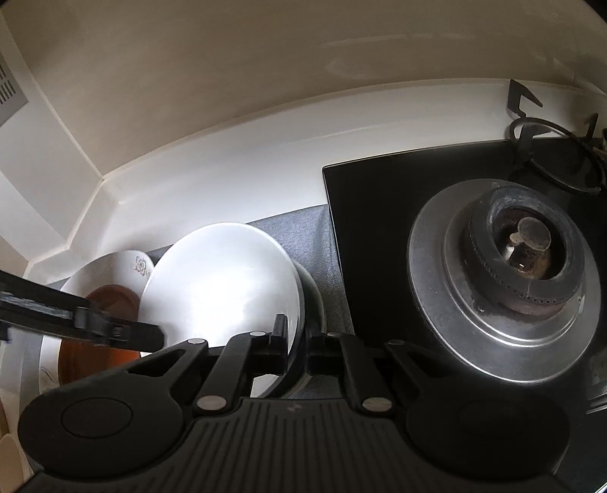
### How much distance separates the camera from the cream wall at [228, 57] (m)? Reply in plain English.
The cream wall at [228, 57] appears at a camera distance of 0.279 metres.

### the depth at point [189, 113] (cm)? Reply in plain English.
Point [189, 113] lies at roughly 33.6 centimetres from the camera.

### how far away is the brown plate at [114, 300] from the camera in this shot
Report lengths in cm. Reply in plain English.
The depth of the brown plate at [114, 300] is 26.3 centimetres.

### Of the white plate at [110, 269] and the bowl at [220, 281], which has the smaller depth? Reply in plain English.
Of the two, the white plate at [110, 269] and the bowl at [220, 281], the one nearest the camera is the bowl.

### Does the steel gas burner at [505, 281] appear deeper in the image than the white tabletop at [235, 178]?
no

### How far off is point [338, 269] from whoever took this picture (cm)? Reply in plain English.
Looking through the camera, point [338, 269] is about 23.2 centimetres away.

